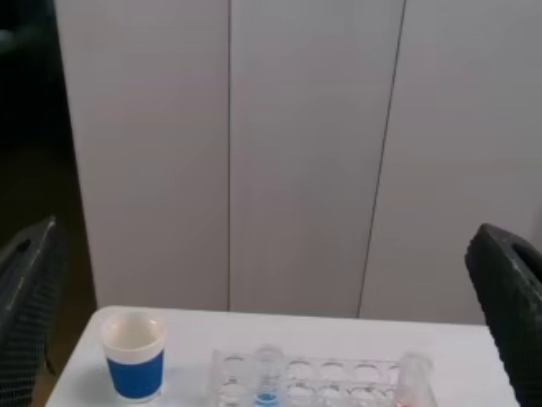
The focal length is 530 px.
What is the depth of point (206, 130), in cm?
133.2
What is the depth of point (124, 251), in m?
1.435
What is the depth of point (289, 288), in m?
1.599
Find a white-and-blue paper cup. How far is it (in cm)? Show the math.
Location: (133, 332)
Opposite edges: (133, 312), (133, 401)
Span in the image = 401 - 312 = 89 px
Real span ≈ 10.5 cm
Depth = focal length × real span / span in the image = 530 × 10.5 / 89 = 62.5 cm
